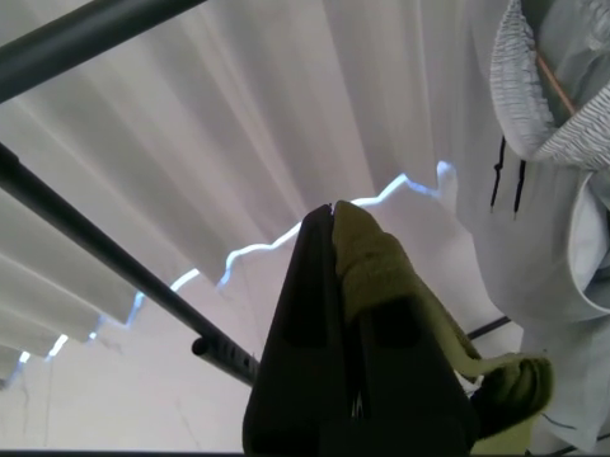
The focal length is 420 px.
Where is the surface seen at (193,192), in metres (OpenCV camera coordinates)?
(-0.334, -0.110, 1.242)

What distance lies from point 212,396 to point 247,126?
0.825 m

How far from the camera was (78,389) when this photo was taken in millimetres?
1417

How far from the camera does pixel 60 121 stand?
0.911 metres

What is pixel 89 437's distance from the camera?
4.288ft

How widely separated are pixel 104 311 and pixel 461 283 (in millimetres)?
1202

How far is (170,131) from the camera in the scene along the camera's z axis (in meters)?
1.053

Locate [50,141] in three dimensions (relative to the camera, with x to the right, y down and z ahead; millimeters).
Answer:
(-592, -203, 943)

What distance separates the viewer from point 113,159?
3.403 ft

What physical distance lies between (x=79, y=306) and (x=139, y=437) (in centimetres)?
48.8

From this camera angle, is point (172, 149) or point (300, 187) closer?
point (172, 149)

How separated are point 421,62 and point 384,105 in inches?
5.93

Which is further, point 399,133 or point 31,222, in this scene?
point 399,133

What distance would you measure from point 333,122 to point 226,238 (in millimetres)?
557

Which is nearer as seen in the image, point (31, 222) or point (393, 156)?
point (31, 222)

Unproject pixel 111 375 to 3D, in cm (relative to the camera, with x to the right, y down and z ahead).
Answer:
(-67.2, 51.1, 141.1)

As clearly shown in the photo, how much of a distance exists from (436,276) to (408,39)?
26.87 inches

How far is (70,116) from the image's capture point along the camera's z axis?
0.919m

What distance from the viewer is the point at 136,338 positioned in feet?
4.812

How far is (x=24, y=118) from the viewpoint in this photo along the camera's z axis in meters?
0.882

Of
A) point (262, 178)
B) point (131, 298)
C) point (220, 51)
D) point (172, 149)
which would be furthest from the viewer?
point (131, 298)

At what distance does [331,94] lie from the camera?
1101 millimetres

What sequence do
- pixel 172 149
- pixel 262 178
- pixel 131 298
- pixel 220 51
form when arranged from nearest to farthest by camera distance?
pixel 220 51 < pixel 172 149 < pixel 262 178 < pixel 131 298
